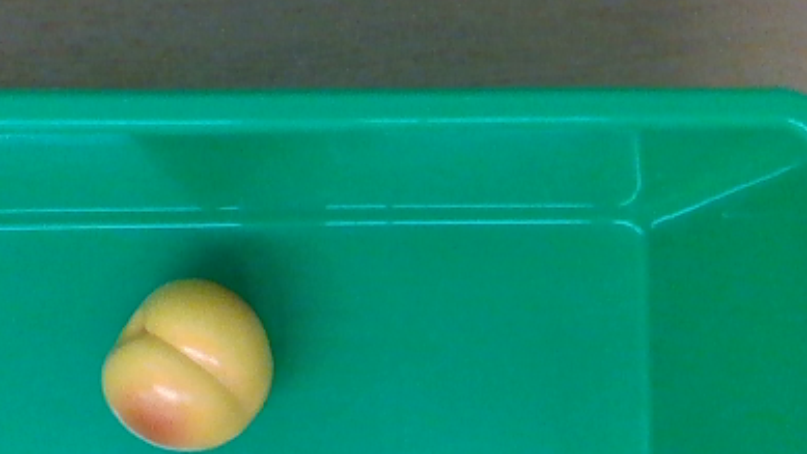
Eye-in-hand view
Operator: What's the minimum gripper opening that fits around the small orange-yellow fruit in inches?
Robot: 2.2 inches
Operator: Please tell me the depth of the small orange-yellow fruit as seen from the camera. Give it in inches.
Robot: 17.4 inches
